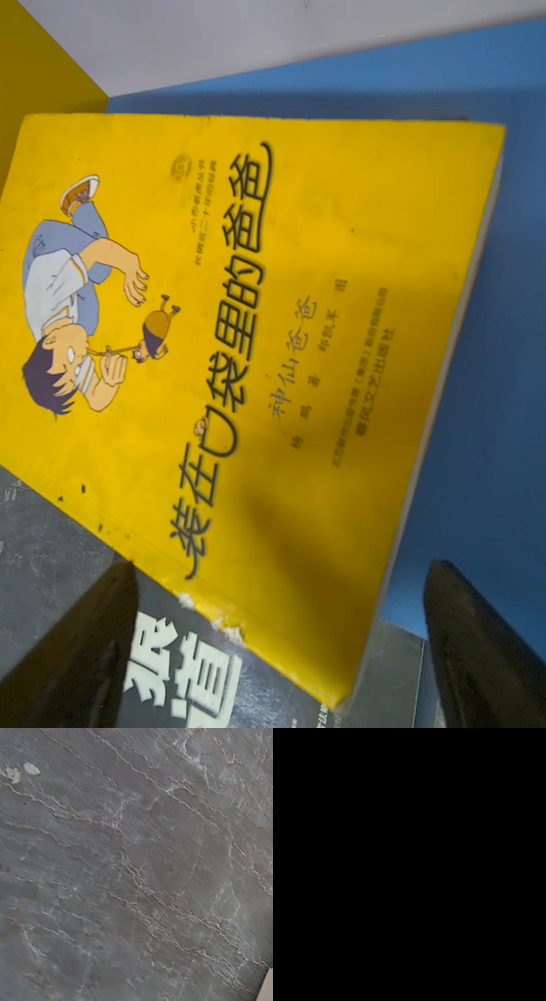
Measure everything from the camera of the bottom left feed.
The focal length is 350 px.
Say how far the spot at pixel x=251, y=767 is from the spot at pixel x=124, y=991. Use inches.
7.0 inches
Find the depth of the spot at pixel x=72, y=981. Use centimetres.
18.4 centimetres
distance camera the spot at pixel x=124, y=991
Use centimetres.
19.1 centimetres
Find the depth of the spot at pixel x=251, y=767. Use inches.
10.4 inches
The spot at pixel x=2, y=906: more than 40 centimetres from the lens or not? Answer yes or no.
no
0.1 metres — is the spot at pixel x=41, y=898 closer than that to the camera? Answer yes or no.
no
